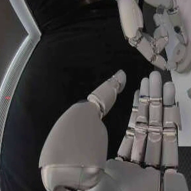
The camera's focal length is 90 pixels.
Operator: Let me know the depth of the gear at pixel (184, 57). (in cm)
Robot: Roughly 11.7 cm
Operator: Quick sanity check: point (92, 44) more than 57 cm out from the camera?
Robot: Yes
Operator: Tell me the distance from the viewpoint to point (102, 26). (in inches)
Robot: Roughly 43.1 in
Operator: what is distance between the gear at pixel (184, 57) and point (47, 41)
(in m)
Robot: Roughly 1.686 m
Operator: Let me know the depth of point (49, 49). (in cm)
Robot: Roughly 121.1 cm
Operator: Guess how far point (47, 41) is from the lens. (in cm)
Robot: Roughly 132.2 cm
